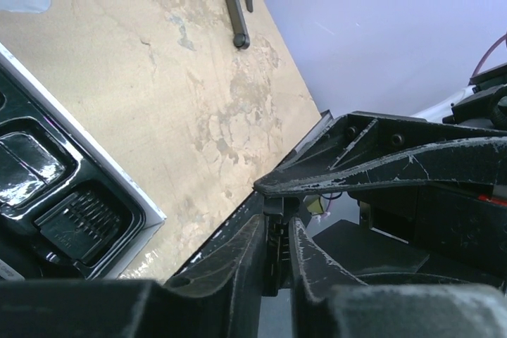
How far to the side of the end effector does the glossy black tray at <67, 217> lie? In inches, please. left by 6.4 in
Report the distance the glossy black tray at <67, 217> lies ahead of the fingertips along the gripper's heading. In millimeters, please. around 45 mm
